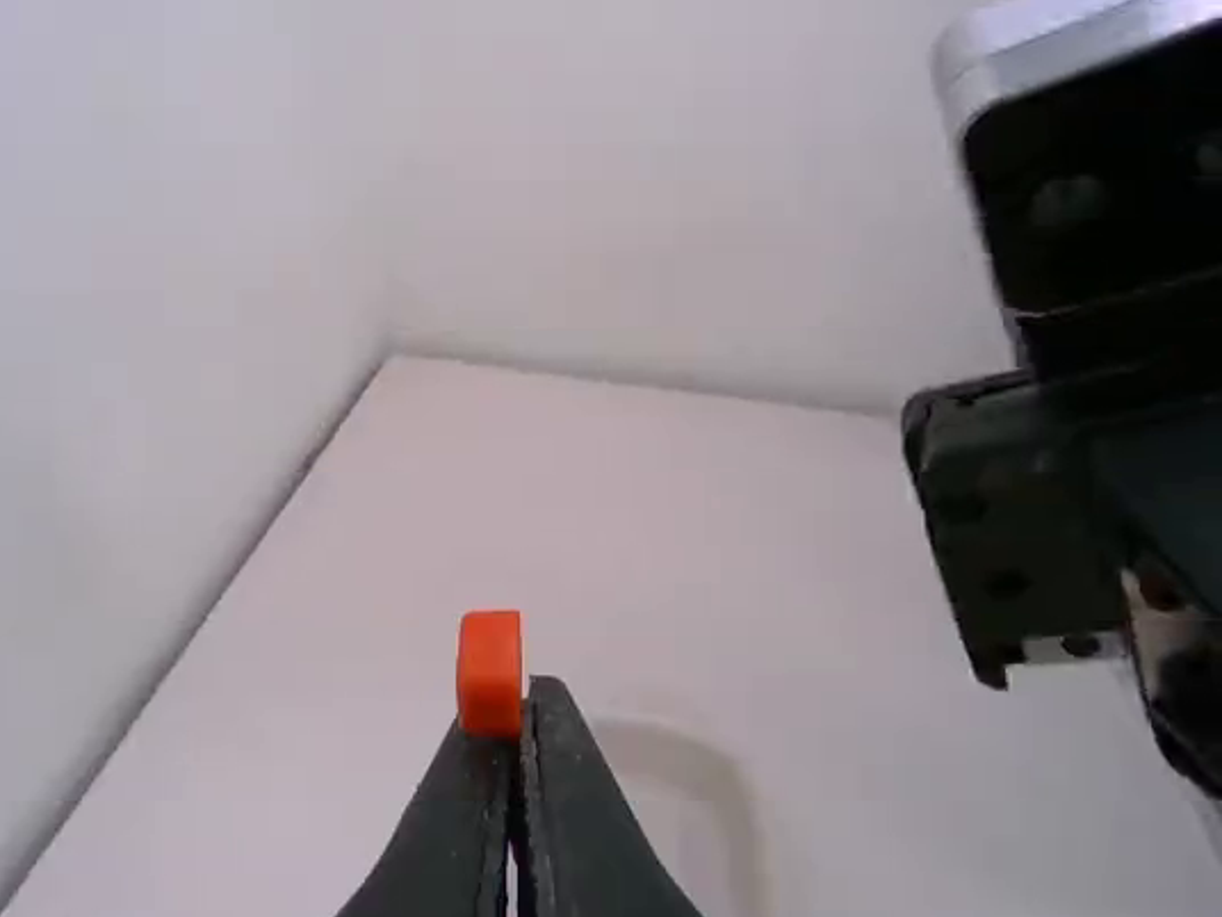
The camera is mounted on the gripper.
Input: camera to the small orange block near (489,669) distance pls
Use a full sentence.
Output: From the lens, the small orange block near (489,669) is about 7.6 cm away.
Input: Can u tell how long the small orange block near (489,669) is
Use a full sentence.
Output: In real life, the small orange block near (489,669) is about 1.1 cm long.
